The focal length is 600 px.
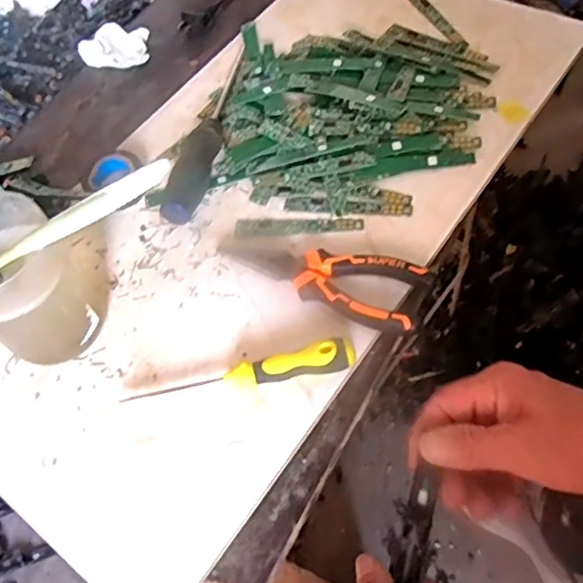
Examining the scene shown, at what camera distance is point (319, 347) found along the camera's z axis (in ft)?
1.249

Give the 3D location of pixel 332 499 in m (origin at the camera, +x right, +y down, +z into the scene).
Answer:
(0.053, 0.269, 0.769)

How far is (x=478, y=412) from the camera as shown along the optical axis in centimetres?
34.0

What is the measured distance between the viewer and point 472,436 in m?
0.329

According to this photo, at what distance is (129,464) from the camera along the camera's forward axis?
1.226 feet

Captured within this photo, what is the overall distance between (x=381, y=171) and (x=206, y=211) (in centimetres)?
14.3

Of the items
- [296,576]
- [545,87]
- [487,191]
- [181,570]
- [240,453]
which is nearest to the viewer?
[181,570]

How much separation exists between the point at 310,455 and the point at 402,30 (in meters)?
0.403

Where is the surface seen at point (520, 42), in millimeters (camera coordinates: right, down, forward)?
(204, -222, 531)

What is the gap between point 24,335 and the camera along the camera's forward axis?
399 millimetres

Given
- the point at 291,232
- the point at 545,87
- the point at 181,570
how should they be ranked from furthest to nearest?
the point at 545,87 > the point at 291,232 > the point at 181,570

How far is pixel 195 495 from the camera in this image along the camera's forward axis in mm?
363

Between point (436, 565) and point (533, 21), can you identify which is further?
point (436, 565)

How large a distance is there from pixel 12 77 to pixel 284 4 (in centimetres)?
82.1

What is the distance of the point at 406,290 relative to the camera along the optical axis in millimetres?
419

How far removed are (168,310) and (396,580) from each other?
233mm

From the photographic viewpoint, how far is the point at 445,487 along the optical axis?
344mm

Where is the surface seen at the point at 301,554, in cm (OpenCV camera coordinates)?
(1.2, 32.6, 73.9)

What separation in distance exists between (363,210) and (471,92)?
0.152 metres

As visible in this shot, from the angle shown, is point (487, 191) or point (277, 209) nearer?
point (277, 209)

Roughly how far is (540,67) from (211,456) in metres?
0.421

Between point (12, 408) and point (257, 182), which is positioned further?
point (257, 182)

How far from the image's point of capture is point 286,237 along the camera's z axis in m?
0.450
